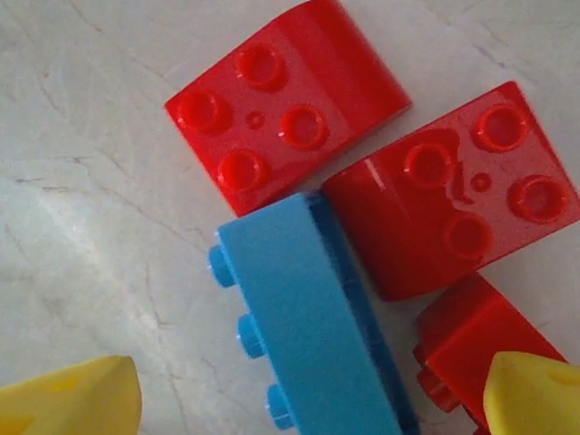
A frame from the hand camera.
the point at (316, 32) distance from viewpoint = 11.0 cm
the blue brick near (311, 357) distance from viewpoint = 10.0 cm
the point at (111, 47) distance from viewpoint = 13.6 cm
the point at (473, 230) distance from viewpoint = 10.2 cm
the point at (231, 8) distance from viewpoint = 13.0 cm
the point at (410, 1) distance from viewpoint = 12.1 cm
